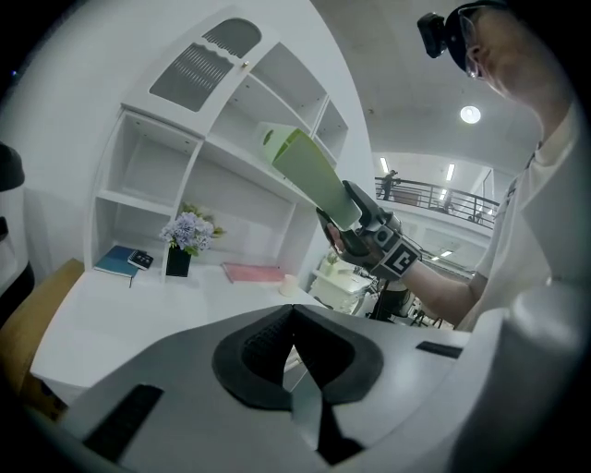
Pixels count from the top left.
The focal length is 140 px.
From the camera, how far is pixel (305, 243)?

About 866 mm.

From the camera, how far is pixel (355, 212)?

About 279 mm.

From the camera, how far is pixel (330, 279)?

About 1249 mm.

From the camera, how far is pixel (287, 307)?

About 100 mm.

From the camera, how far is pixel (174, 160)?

About 436 mm.

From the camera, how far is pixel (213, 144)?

About 360 mm.

